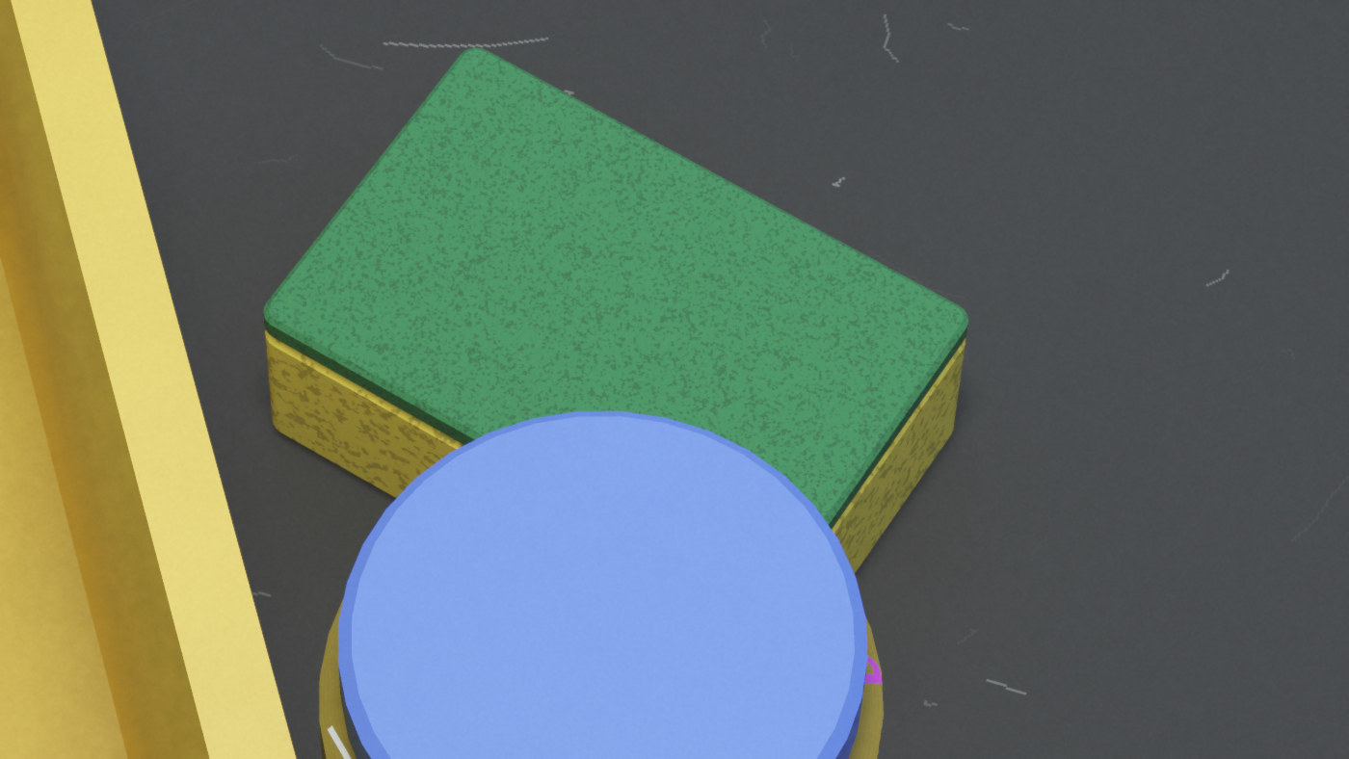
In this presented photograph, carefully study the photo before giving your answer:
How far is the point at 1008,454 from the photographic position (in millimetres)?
979

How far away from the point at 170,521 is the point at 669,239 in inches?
9.75

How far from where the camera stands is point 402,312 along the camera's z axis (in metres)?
0.943

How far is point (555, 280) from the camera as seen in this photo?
94.7cm

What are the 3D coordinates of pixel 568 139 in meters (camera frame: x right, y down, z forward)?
(-0.019, -0.043, 0.962)

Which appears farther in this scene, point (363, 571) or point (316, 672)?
point (316, 672)

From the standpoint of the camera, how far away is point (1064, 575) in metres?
0.966

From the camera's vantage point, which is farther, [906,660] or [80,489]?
[906,660]

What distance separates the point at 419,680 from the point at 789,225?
0.190 metres

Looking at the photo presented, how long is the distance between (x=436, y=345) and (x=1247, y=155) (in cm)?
16.9

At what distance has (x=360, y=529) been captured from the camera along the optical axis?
38.10 inches

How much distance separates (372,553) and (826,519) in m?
0.146

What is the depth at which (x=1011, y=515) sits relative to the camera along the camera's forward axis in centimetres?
97.2

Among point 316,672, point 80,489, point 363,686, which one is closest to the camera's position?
point 363,686

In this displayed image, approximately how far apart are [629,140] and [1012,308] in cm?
8.3

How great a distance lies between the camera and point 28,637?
0.952 m

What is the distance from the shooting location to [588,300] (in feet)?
3.102

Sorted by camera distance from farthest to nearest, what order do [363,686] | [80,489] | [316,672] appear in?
1. [316,672]
2. [80,489]
3. [363,686]

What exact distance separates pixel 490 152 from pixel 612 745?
20.2cm

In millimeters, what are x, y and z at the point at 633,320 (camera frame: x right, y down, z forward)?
(-7, -10, 944)

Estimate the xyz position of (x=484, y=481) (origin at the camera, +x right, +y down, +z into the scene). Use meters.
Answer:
(-0.028, 0.015, 0.804)

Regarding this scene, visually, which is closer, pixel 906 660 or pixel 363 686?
pixel 363 686

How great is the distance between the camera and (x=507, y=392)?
36.84 inches
